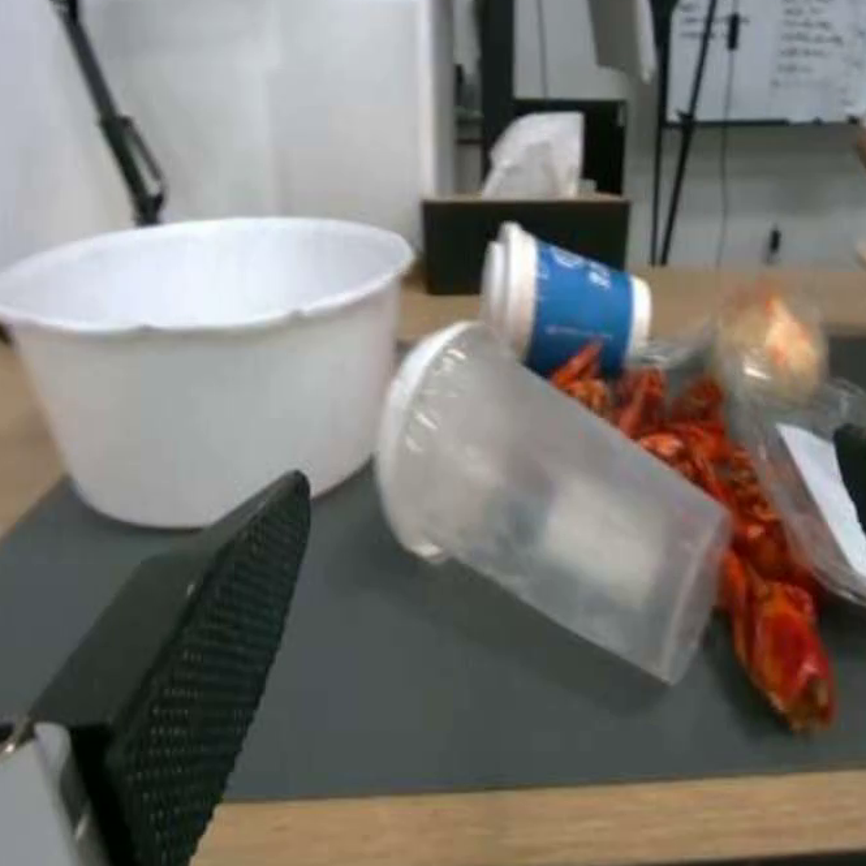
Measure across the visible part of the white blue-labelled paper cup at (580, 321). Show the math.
True span: about 12.6 cm
Edges: (482, 278), (640, 348)
Span in pixels = sqrt((640 - 482)^2 + (348 - 278)^2) = 173 px
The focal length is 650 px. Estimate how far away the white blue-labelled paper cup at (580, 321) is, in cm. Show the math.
Distance = focal length * true span / span in pixels = 650 * 12.6 / 173 = 47.3 cm
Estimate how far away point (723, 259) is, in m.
2.877
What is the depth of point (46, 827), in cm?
6.0
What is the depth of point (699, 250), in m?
2.856
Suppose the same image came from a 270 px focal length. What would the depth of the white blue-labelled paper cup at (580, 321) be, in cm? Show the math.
Distance = focal length * true span / span in pixels = 270 * 12.6 / 173 = 19.7 cm
